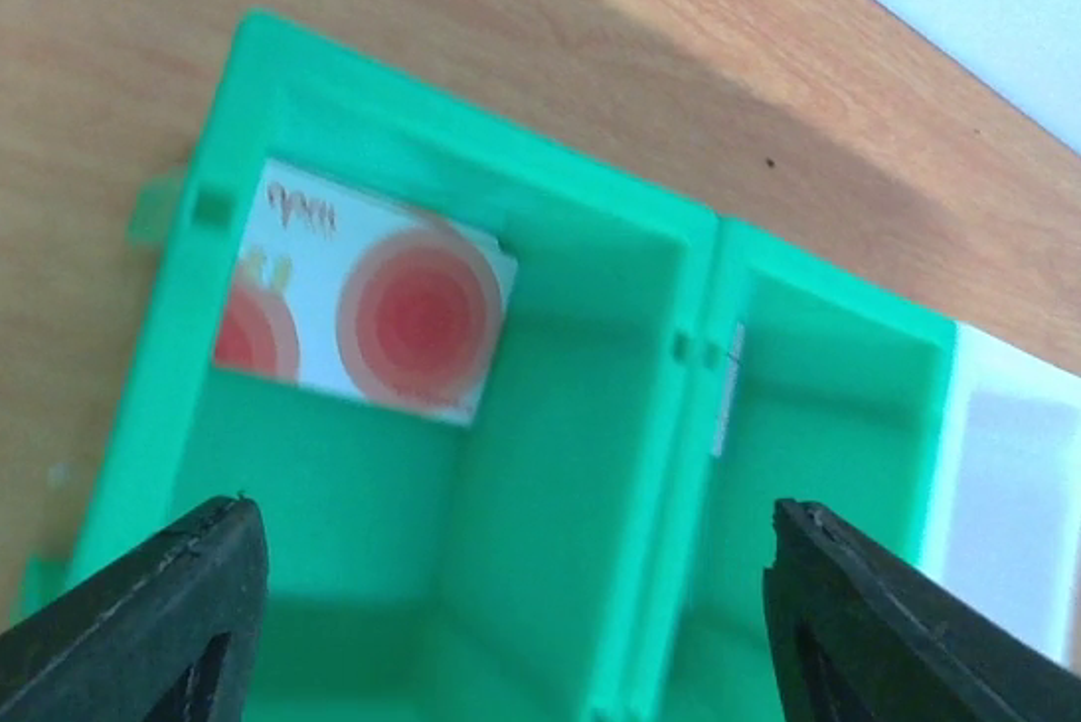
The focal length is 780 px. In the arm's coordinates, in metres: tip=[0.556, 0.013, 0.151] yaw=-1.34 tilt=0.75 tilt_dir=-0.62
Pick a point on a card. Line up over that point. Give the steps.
Card: at (368, 297)
Going straight down, the gripper lands at: (231, 398)
Error right in the picture ≈ 0.035 m
Error up in the picture ≈ 0.027 m
Picture right, in the arm's axes = (cos(yaw), sin(yaw)) = (cos(-1.34), sin(-1.34)) = (0.229, -0.973)
Picture up, in the arm's axes = (-sin(yaw), cos(yaw)) = (0.973, 0.229)
Move = error right × picture right + error up × picture up = 0.035 × (0.229, -0.973) + 0.027 × (0.973, 0.229) = (0.034, -0.028) m
Target = tip + move = (0.556, 0.013) + (0.034, -0.028) = (0.590, -0.015) m
Length of the move = √(0.034² + (-0.028)²) = 0.044 m
Already lined up (within 0.02 m)? 0.044 ≥ 0.02, so no
